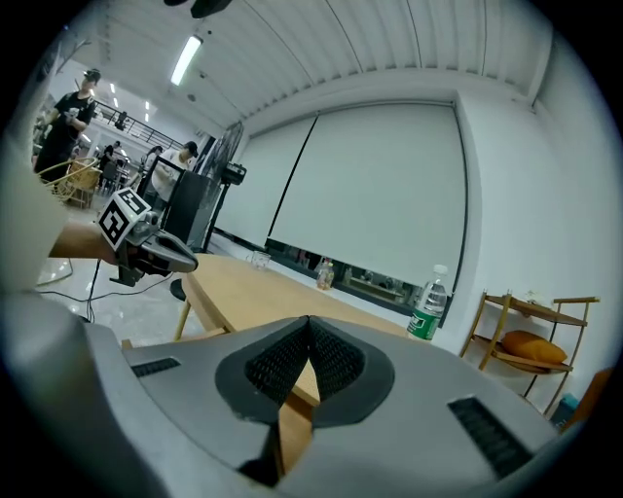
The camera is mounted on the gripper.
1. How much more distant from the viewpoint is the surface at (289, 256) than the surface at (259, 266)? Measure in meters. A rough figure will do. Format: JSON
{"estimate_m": 0.8}
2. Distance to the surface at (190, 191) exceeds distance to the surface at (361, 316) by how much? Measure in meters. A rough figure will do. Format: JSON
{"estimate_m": 0.8}
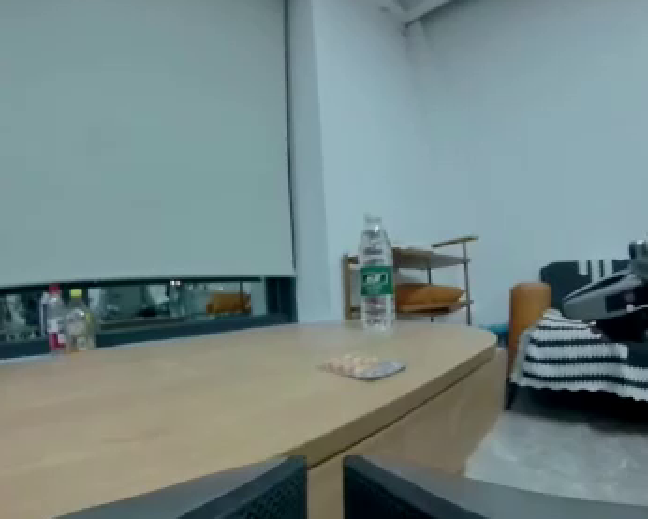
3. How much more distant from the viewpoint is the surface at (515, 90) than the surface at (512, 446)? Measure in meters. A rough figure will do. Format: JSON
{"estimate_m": 0.9}
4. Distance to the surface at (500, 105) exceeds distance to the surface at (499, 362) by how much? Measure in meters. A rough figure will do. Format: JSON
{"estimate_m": 1.3}
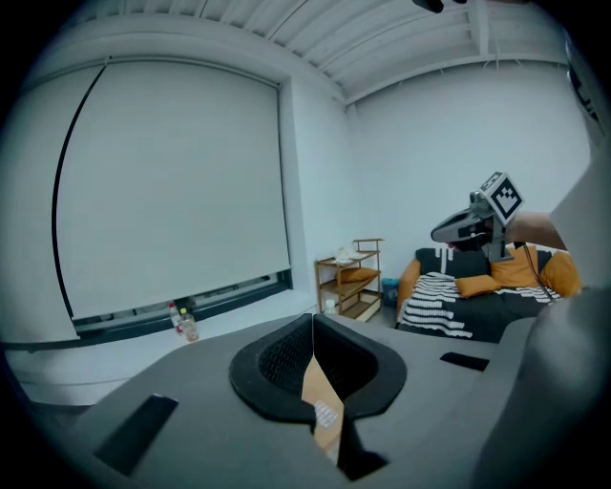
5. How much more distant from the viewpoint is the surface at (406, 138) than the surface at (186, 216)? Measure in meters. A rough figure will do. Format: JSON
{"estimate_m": 0.5}
